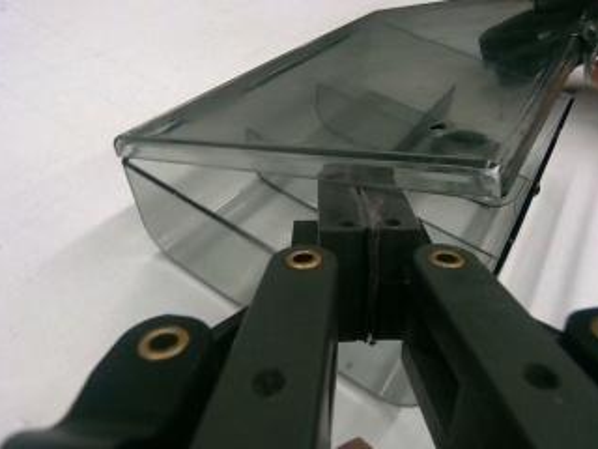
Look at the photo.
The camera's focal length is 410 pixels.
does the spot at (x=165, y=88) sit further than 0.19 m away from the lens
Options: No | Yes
Yes
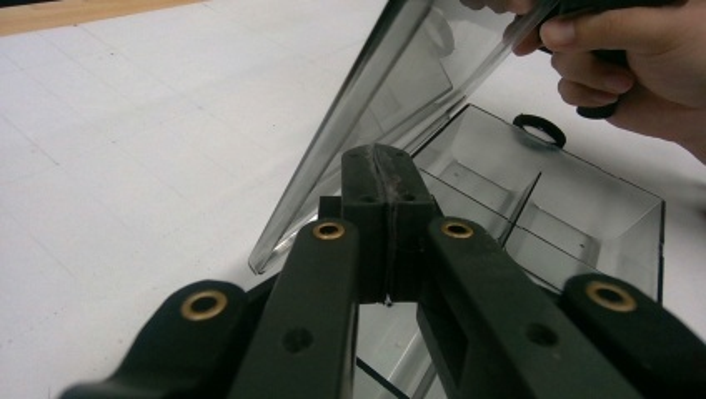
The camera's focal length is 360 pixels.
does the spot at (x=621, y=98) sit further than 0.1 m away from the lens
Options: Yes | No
Yes
